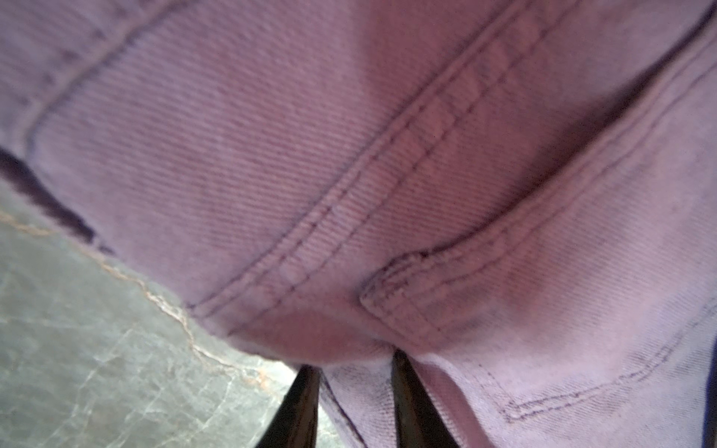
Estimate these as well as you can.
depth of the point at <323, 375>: 9.5 cm
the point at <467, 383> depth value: 10.7 cm
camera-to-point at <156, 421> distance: 9.8 cm
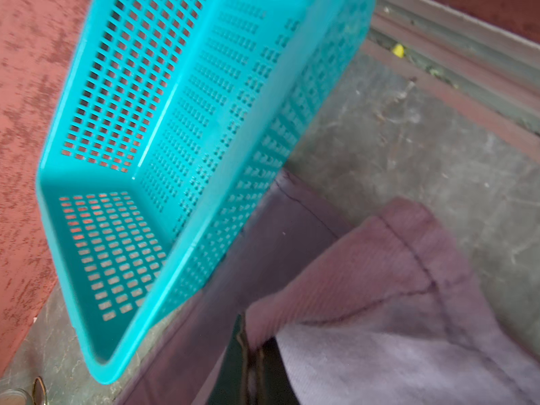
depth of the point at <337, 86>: 19.8 cm
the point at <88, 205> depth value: 26.0 cm
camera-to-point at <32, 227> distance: 34.7 cm
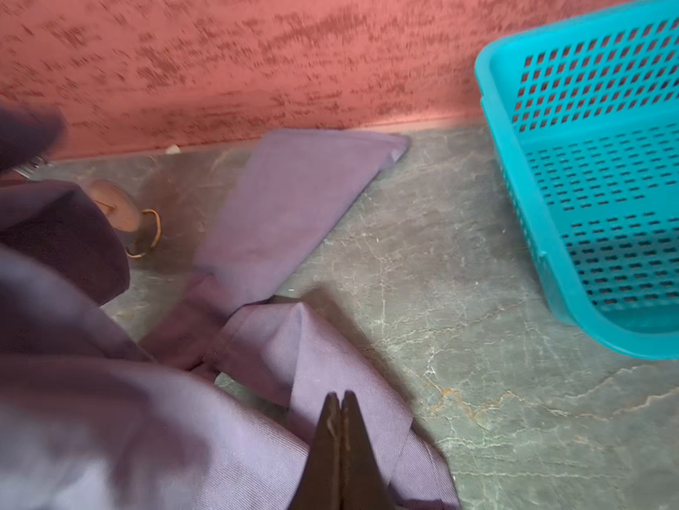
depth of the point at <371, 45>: 31.7 cm
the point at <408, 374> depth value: 27.1 cm
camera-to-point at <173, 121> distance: 45.1 cm
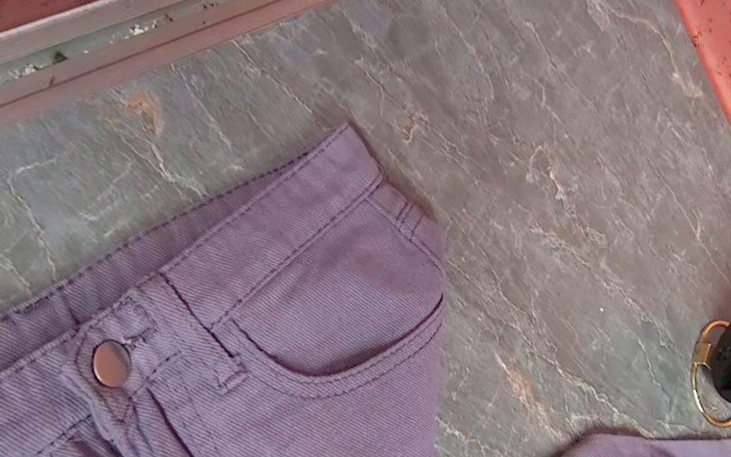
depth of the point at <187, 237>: 29.0 cm
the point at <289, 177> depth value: 30.1 cm
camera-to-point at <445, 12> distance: 37.8 cm
